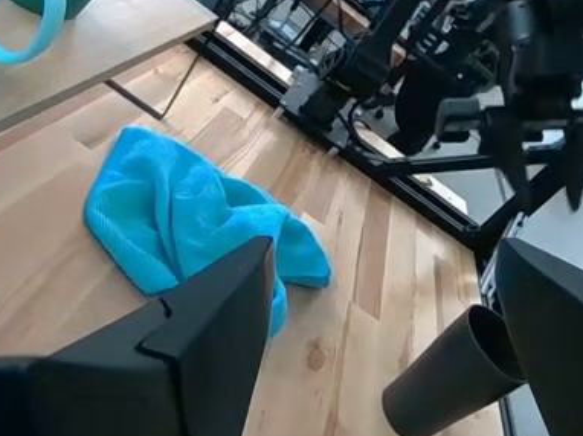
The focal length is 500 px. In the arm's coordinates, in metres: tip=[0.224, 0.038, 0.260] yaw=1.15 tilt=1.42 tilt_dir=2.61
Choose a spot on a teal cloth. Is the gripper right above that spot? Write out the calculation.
Teal cloth: at (174, 212)
Spot straight below the gripper: below the image
Gap right in the image ≈ -0.030 m
Gap up in the image ≈ 0.281 m
Image right, in the arm's axes = (cos(yaw), sin(yaw)) = (cos(1.15), sin(1.15)) = (0.408, 0.913)
Image up, in the arm's axes = (-sin(yaw), cos(yaw)) = (-0.913, 0.408)
Move = gap right × image right + gap up × image up = -0.030 × (0.408, 0.913) + 0.281 × (-0.913, 0.408) = (-0.269, 0.087) m
New position = tip + move = (0.224, 0.038) + (-0.269, 0.087) = (-0.045, 0.125) m
Distance to move = √((-0.269)² + 0.087²) = 0.283 m
Lined up (within 0.02 m)? 0.283 ≥ 0.02, so no
